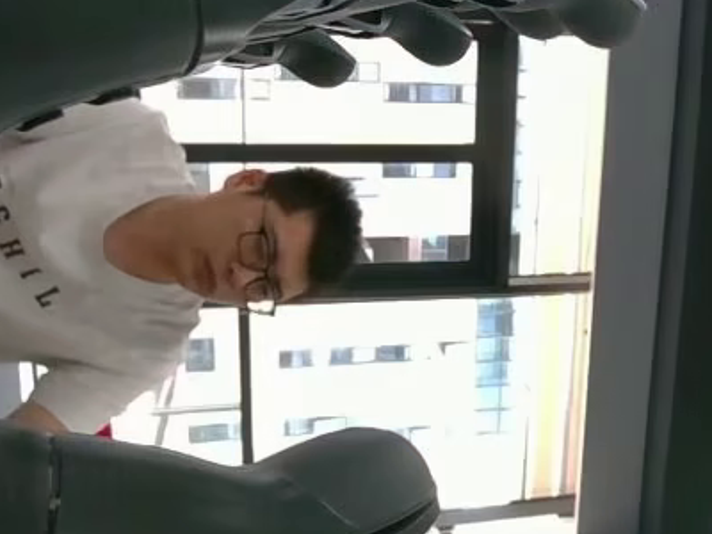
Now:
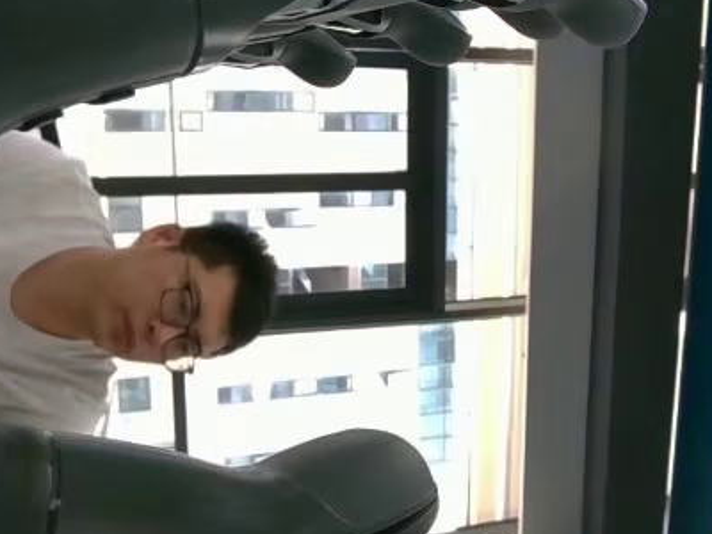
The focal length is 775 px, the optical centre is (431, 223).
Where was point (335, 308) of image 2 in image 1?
[396, 278]
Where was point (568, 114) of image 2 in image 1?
[641, 89]
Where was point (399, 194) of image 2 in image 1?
[464, 167]
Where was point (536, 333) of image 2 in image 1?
[600, 312]
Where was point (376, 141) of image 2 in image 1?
[441, 113]
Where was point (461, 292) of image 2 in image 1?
[524, 267]
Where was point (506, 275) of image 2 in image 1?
[571, 250]
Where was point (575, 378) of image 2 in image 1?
[638, 358]
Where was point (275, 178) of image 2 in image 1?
[339, 148]
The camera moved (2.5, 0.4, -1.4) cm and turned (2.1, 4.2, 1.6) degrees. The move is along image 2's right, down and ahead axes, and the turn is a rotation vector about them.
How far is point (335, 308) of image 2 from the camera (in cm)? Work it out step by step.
Same point in image 1: (396, 278)
Lens distortion: small
Corrected for the turn = (396, 278) rotated by (-2.1, -4.2, -1.6) degrees = (341, 309)
Shift in x = 341 - 335 = 6 px, too small to triangulate
Depth: about 289.8 cm
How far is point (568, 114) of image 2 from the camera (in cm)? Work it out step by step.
Same point in image 1: (641, 89)
Lens distortion: small
Corrected for the turn = (641, 89) rotated by (-2.1, -4.2, -1.6) degrees = (577, 115)
Shift in x = 577 - 568 = 9 px, too small to triangulate
Depth: about 251.8 cm
